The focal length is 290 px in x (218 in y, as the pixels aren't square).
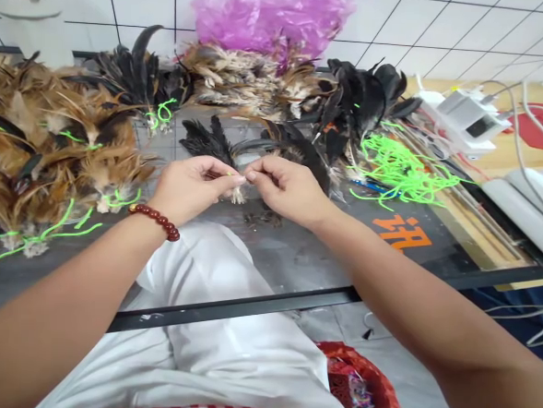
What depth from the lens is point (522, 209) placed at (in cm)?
45.4

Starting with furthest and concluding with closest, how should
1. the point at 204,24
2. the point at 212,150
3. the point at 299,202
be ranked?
the point at 204,24
the point at 212,150
the point at 299,202

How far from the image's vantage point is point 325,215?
322 mm

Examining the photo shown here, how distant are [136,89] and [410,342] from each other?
1.651 ft

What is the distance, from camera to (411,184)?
1.403 ft

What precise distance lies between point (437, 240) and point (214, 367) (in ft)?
1.339

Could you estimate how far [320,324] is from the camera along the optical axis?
3.627ft

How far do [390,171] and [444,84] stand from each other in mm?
531

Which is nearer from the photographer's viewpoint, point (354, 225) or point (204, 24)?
point (354, 225)

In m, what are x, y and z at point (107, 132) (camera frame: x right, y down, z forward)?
(-0.202, -0.117, 0.323)

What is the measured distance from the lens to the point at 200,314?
26.7cm

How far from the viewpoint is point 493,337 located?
0.897 feet

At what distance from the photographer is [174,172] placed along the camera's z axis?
275 mm

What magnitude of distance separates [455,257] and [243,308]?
15.39 inches

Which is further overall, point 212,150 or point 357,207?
point 357,207

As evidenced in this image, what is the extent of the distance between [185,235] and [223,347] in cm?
20.6

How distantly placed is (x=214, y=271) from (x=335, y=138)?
1.061ft

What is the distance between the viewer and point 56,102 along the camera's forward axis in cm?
30.6

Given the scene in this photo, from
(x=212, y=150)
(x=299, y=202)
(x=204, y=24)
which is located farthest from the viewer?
(x=204, y=24)

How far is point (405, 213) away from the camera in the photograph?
1.414 ft

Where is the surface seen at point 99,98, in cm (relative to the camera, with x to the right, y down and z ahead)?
(-23.3, -18.9, 34.8)

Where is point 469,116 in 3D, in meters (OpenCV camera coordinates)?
(0.328, -0.198, 0.551)
